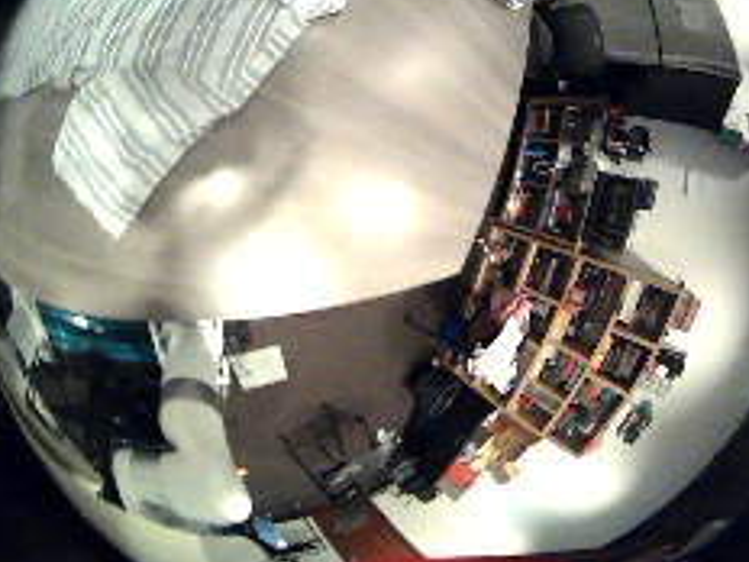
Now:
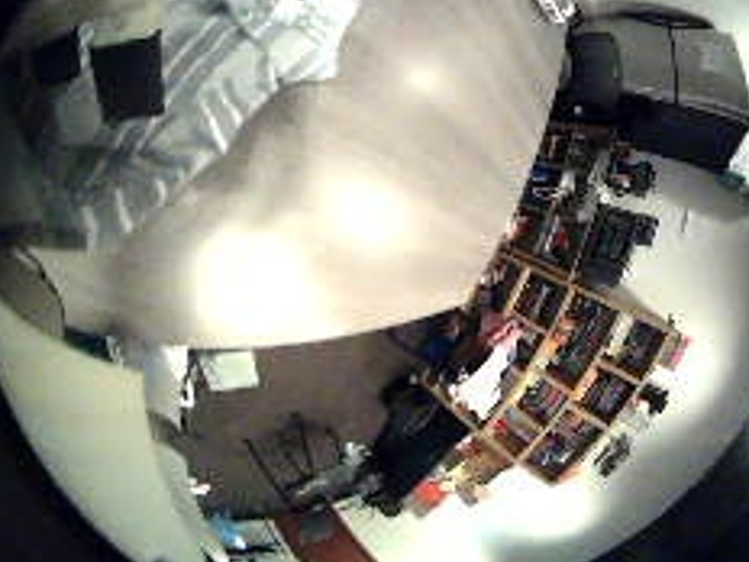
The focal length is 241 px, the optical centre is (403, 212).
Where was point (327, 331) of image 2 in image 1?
[337, 296]
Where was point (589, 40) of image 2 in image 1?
[565, 13]
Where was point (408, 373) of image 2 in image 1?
[430, 356]
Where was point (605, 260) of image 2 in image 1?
[610, 227]
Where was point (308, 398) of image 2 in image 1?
[336, 389]
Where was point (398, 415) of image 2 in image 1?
[423, 398]
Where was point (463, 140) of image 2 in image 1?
[433, 128]
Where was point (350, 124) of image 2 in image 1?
[335, 129]
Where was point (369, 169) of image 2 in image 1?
[355, 162]
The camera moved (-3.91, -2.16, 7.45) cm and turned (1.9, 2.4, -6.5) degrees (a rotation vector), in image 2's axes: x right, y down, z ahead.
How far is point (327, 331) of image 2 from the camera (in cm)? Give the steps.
Same point in image 1: (337, 296)
Lens distortion: too large to triangulate
Depth ≈ 29.9 cm
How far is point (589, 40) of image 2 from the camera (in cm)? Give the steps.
Same point in image 1: (565, 13)
Lens distortion: too large to triangulate
Depth ≈ 91.3 cm
